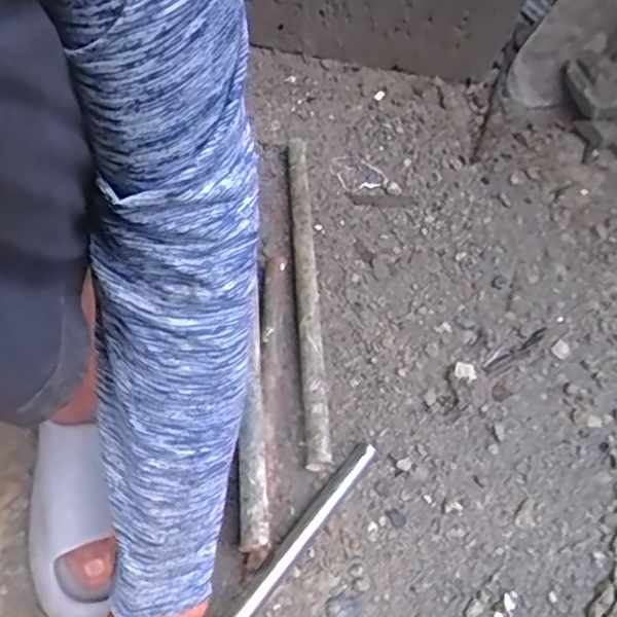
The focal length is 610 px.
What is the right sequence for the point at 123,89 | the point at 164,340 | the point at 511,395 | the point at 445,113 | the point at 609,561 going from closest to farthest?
the point at 123,89, the point at 164,340, the point at 609,561, the point at 511,395, the point at 445,113

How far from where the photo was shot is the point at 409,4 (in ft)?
2.372

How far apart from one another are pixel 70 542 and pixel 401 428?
0.977 feet

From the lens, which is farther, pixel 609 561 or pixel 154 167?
pixel 609 561

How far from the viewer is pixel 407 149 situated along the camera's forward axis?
74.8 cm

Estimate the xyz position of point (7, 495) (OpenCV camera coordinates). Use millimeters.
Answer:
(-245, 152, 495)

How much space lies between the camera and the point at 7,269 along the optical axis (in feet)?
0.747

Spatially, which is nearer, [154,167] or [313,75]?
[154,167]

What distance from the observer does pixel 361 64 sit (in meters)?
0.804

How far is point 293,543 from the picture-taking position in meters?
0.481

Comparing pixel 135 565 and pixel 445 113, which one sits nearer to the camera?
pixel 135 565

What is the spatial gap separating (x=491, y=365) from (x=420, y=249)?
0.156m

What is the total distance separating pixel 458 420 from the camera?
1.926 feet

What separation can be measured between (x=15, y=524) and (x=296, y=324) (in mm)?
299

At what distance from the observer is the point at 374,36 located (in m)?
0.774

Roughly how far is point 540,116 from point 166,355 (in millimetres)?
683

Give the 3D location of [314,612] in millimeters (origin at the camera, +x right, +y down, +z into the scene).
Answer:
(5, 243, 485)

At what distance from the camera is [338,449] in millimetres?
555

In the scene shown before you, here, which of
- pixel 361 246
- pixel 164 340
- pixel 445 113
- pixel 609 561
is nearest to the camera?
pixel 164 340

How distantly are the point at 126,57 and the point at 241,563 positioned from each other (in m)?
0.411

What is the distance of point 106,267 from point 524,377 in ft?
1.459

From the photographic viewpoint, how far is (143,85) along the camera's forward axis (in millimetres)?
231

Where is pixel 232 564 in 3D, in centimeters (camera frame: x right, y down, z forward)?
(-6.3, 21.1, 50.2)
